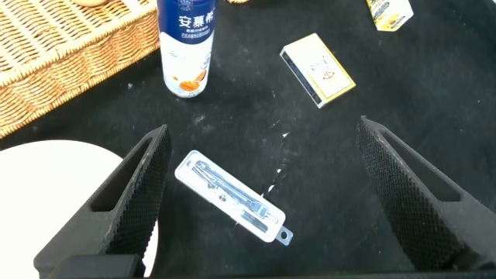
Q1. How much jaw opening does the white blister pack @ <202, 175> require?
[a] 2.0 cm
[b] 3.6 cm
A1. b

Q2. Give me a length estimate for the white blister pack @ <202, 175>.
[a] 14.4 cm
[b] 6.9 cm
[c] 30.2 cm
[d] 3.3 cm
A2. a

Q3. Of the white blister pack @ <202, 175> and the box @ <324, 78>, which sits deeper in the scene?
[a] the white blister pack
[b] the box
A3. b

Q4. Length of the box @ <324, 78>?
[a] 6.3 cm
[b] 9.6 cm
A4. b

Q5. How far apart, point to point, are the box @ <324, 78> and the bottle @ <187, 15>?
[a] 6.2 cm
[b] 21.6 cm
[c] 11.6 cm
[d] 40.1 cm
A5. b

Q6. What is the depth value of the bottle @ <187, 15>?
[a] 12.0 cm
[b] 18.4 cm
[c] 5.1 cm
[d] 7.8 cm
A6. b

